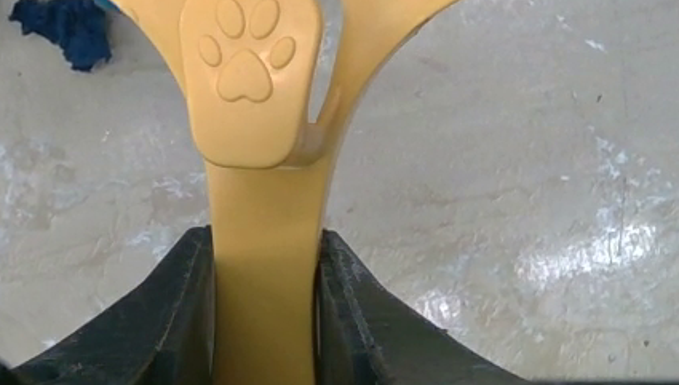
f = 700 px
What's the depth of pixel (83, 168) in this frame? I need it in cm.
35.6

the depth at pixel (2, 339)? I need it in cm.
37.3

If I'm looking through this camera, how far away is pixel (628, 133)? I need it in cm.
32.8

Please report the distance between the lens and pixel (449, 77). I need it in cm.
33.3

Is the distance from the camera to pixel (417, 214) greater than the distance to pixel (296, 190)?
yes

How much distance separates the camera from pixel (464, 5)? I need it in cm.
32.8

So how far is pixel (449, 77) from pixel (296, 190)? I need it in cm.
23.9

